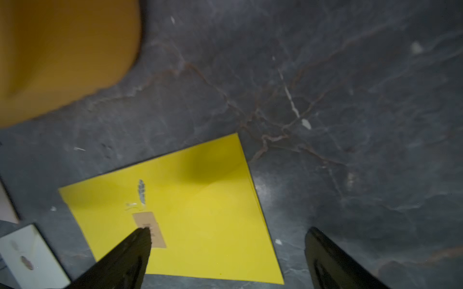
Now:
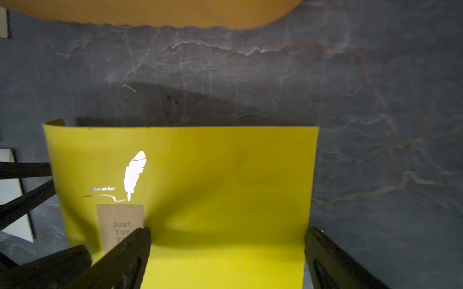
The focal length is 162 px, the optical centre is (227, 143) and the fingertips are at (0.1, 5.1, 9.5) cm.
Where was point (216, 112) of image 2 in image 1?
[134, 143]
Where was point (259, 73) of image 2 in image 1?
[145, 105]
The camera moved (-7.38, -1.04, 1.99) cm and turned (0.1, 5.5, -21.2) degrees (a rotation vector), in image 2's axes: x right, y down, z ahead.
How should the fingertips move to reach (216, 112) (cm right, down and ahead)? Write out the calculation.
Same point in image 1: (134, 143)
Lens distortion: small
With the camera's turn undone = (134, 143) rotated by (-0.1, -5.5, 21.2) degrees = (119, 105)
Parallax in x = 119 - 216 = -97 px
Pixels from centre = 119 - 227 = -108 px
Depth = (focal length * move right - pixels from centre * move ahead) / parallax = (162 * (-7.38) - (-108) * 1.99) / (-97) = (-1195.56 - (-214.92)) / (-97) = -980.64 / (-97) = 10.1 cm
Right of the camera = (x - centre x) * depth / focal length = (216 - 227) * 10.1 / 162 = -0.7 cm
Down from the camera = (y - centre y) * depth / focal length = (112 - 143) * 10.1 / 162 = -1.9 cm
From the fingertips = (right, down, depth) - fingertips = (-0.7, -1.9, 10.1) - (0.1, 5.1, 9.5) = (-0.8, -7.0, 0.6) cm
Would the fingertips close on that exact spot? no
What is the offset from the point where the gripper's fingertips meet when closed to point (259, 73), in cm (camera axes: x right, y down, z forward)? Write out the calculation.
Same point in image 1: (145, 105)
Lens distortion: small
With the camera's turn undone = (145, 105) rotated by (-0.1, -5.5, 21.2) degrees = (146, 72)
Parallax in x = 146 - 259 = -113 px
Pixels from centre = 146 - 227 = -81 px
Depth = (focal length * move right - pixels from centre * move ahead) / parallax = (162 * (-7.38) - (-81) * 1.99) / (-113) = (-1195.56 - (-161.19)) / (-113) = -1034.37 / (-113) = 9.2 cm
Right of the camera: about 1.8 cm
Down from the camera: about -3.7 cm
From the fingertips = (right, down, depth) - fingertips = (1.8, -3.7, 9.2) - (0.1, 5.1, 9.5) = (1.7, -8.8, -0.3) cm
Would the fingertips close on that exact spot? no
